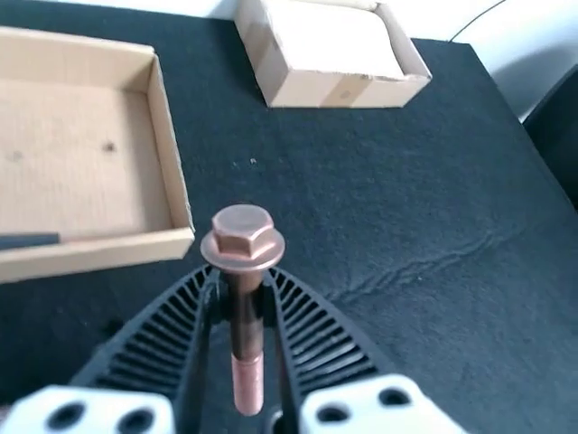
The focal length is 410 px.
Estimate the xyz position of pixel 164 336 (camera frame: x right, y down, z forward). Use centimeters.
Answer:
(-2.6, 2.8, 9.3)

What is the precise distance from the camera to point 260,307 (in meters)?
0.12

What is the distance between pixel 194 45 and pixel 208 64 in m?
0.02

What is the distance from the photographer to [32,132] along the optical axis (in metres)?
0.27

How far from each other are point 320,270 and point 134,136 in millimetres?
171

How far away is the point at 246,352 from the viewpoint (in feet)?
0.43

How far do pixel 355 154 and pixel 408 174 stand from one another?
6.6cm

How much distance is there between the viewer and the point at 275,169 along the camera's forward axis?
34.7 centimetres

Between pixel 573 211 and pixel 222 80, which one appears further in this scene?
pixel 573 211

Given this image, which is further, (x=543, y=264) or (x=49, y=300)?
(x=543, y=264)

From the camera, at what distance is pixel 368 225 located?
0.37 meters

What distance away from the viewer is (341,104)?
413 millimetres

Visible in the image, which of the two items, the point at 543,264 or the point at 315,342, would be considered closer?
the point at 315,342

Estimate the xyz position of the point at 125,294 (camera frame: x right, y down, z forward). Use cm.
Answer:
(-9.6, 5.2, 25.5)

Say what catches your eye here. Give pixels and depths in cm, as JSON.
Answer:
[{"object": "bolt", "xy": [245, 237], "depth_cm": 10.0}]

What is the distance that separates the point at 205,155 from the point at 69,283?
0.13 meters

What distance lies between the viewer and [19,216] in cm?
24.4

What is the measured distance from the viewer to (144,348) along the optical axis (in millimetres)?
87
